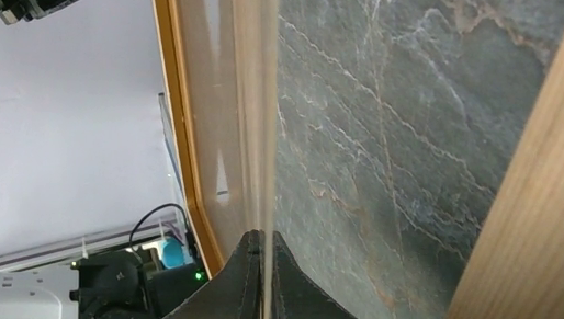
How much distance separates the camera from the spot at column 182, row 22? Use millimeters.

316

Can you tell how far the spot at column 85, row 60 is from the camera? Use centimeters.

63.9

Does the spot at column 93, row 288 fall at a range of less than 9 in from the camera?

no

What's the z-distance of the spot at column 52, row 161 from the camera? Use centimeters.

72.5

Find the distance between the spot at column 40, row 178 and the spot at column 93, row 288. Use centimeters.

33.7

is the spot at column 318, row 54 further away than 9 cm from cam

yes

